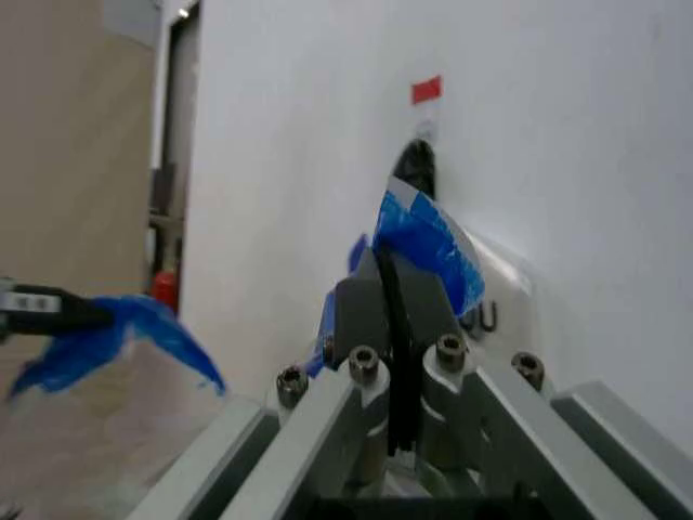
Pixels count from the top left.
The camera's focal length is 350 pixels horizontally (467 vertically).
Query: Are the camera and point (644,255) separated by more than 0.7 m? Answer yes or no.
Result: No.
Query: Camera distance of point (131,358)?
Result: Around 0.276 m.
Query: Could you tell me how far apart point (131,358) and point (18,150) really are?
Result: Around 1.928 m.
